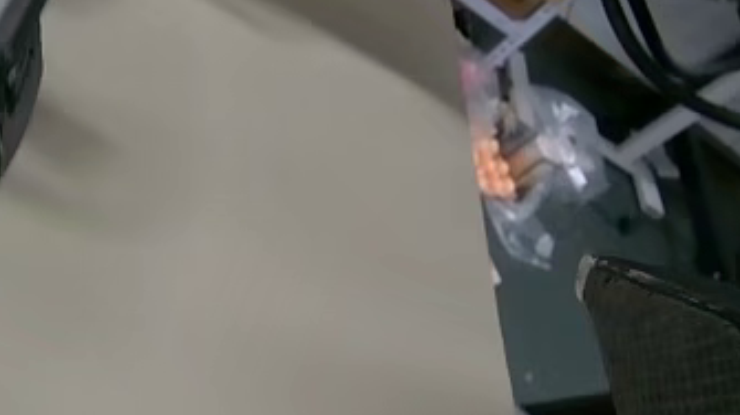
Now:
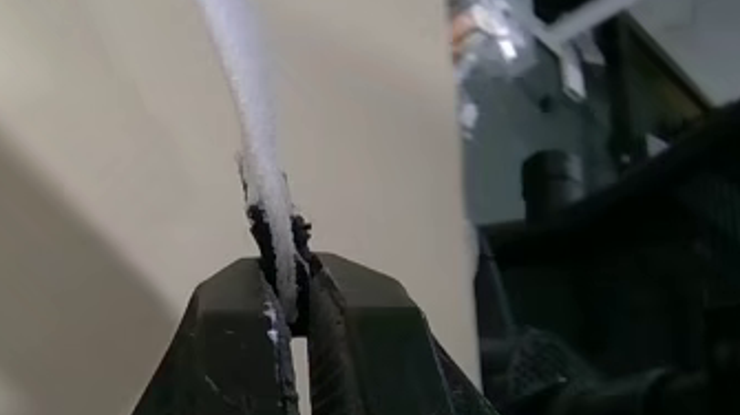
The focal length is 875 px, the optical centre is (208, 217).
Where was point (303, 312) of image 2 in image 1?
on the gripper
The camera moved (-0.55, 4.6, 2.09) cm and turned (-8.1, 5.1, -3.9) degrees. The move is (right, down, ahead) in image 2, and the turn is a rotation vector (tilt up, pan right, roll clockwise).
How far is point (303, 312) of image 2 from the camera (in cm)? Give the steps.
In image 1: it moves with the camera, so can't triangulate
Depth: about 9.8 cm
